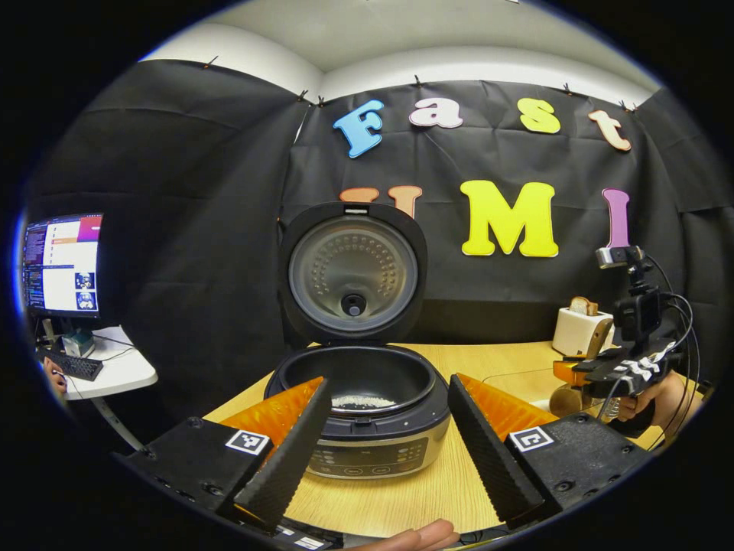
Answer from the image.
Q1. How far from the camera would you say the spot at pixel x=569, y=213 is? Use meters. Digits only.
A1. 0.566

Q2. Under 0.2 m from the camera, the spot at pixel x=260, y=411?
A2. yes

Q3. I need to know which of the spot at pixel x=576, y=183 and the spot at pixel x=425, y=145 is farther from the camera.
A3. spot at pixel x=425, y=145

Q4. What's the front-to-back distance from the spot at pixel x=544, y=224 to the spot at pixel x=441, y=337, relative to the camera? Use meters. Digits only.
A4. 0.170

